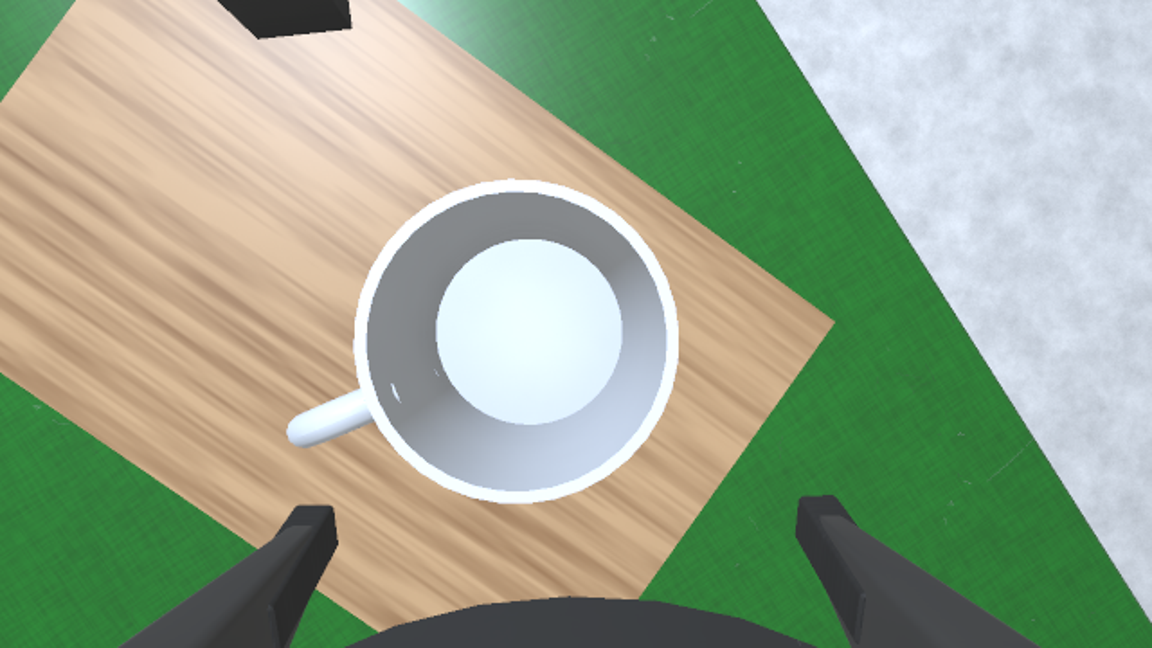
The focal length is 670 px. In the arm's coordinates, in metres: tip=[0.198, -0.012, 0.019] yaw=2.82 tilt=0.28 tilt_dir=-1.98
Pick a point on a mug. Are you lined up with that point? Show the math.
Mug: pixel (510, 344)
Going straight down, the gripper lands at: (564, 489)
Gap right in the picture ≈ -0.018 m
Gap up in the picture ≈ 0.032 m
Picture right, in the arm's axes = (cos(yaw), sin(yaw)) = (cos(2.82), sin(2.82)) = (-0.949, 0.316)
Picture up, in the arm's axes = (-sin(yaw), cos(yaw)) = (-0.316, -0.949)
Move = gap right × picture right + gap up × picture up = -0.018 × (-0.949, 0.316) + 0.032 × (-0.316, -0.949) = (0.007, -0.036) m
Target = tip + move = (0.198, -0.012) + (0.007, -0.036) = (0.205, -0.048) m
Length of the move = √(0.007² + (-0.036)²) = 0.037 m
Lined up (within 0.02 m)? 0.037 ≥ 0.02, so no
